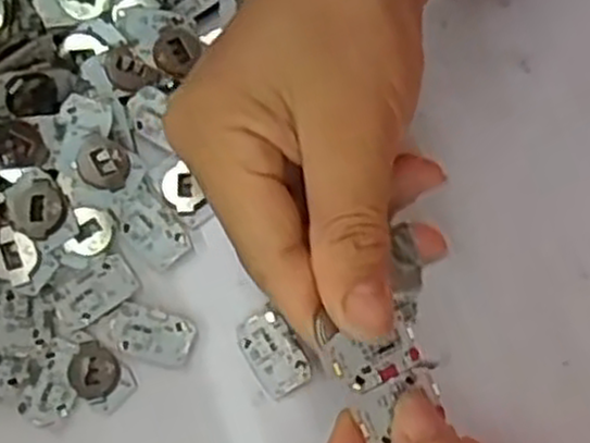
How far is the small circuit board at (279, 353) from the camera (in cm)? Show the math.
Endpoints: (253, 313), (294, 391)
True span ≈ 3.1 cm
Span in the image = √((294 − 253)² + (391 − 313)²) = 88 px
Focal length ≈ 820 px
Distance = focal length × true span ÷ span in the image = 820 × 3.1 ÷ 88 = 28.9 cm
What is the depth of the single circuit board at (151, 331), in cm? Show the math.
Endpoints: (106, 319), (194, 344)
True span ≈ 3.3 cm
Span in the image = √((194 − 106)² + (344 − 319)²) = 91 px
Distance = focal length × true span ÷ span in the image = 820 × 3.3 ÷ 91 = 29.7 cm
